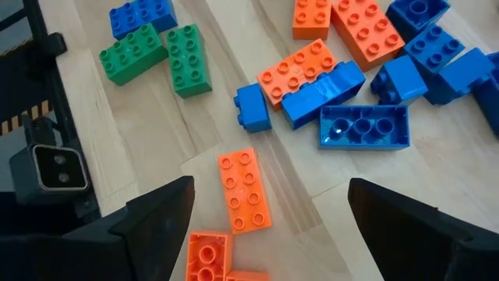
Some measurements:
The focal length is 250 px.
Is the gripper to the left of the orange-red block located at (245,191) in the image?
Options: No | Yes
No
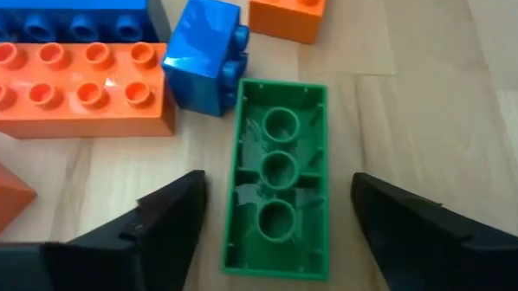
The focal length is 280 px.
Is the gripper to the left of the blue block located at (203,54) in the image?
Options: No | Yes
No
